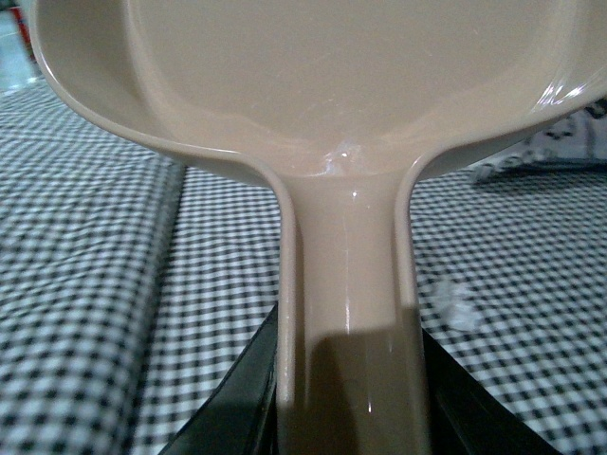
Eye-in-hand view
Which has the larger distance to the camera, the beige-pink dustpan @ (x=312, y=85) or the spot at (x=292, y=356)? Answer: the beige-pink dustpan @ (x=312, y=85)
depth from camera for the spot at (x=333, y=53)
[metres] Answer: 0.162 metres
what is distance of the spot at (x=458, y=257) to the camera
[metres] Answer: 0.596 metres
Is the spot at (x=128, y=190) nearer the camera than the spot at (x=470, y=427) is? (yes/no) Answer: no
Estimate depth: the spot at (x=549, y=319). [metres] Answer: 0.490 metres
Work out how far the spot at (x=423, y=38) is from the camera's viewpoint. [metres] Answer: 0.160 metres
